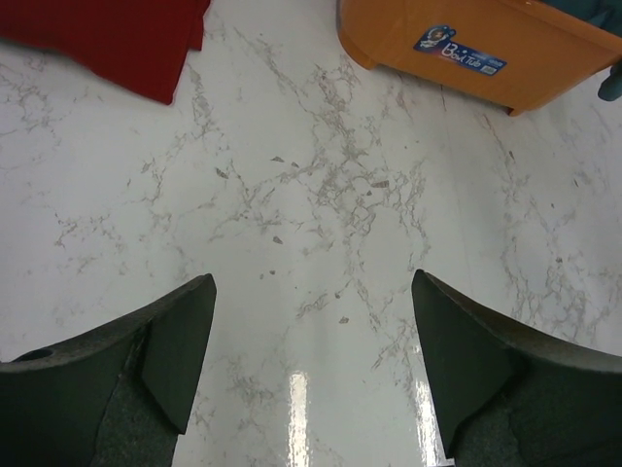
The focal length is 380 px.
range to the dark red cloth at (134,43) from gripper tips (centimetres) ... 34.6
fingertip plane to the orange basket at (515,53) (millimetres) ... 368
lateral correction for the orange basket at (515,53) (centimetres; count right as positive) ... +23.8
